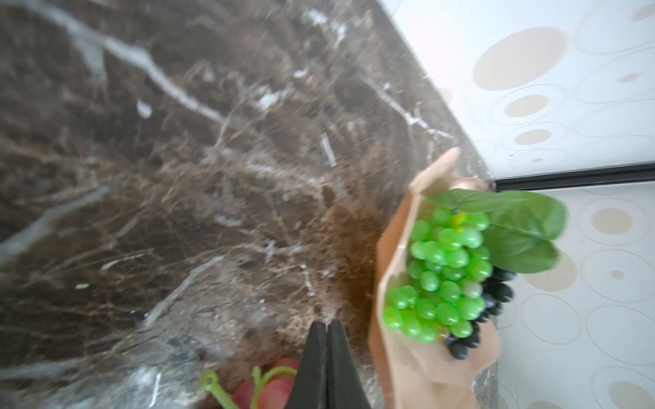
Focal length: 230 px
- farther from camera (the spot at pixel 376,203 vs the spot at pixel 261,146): the spot at pixel 376,203
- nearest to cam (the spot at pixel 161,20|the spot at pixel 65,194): the spot at pixel 65,194
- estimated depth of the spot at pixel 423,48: 32.2 cm
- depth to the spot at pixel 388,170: 25.1 cm
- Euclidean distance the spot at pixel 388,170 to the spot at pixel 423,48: 19.6 cm
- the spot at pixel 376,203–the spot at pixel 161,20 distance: 19.6 cm
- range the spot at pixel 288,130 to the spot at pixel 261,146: 2.5 cm
